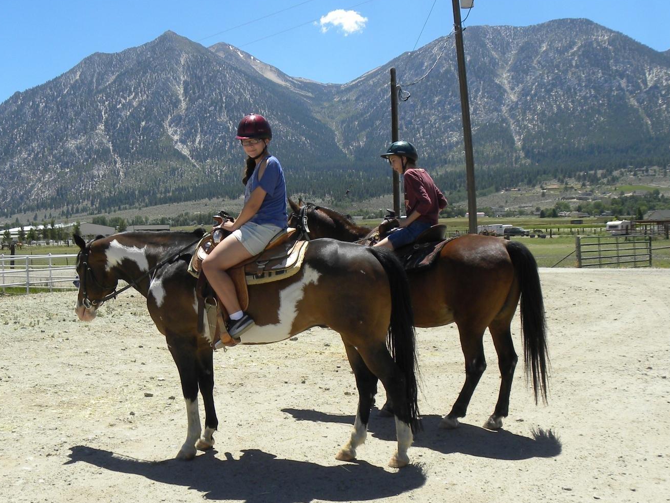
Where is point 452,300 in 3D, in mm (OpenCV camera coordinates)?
(1234, 522, 6516)

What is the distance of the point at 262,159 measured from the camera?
531cm

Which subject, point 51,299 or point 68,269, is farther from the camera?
point 68,269

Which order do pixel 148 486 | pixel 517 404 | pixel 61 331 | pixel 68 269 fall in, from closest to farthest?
1. pixel 148 486
2. pixel 517 404
3. pixel 61 331
4. pixel 68 269

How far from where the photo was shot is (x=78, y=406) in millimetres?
7056

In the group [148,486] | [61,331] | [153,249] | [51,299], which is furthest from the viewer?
[51,299]

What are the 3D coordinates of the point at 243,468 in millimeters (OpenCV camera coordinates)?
(-799, 1872, 5242)

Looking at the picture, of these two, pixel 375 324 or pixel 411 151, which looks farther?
pixel 411 151

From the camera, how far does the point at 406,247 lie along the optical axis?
6746 millimetres

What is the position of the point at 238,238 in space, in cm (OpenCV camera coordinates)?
(-82, -11, 512)

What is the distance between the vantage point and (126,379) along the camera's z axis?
8.41 meters

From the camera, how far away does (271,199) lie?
5291mm

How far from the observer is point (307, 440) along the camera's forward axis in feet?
19.8

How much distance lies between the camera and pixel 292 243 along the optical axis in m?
5.57

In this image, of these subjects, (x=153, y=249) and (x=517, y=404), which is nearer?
(x=153, y=249)

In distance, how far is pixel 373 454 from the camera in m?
5.67

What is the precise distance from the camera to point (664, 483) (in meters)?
4.73

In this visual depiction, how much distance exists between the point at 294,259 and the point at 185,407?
2.68 m

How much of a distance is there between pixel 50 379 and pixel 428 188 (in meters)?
5.81

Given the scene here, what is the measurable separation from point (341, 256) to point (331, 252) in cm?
10

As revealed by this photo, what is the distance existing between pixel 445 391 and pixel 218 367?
347cm

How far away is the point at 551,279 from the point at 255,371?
15.0 metres

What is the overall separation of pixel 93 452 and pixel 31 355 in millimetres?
5115
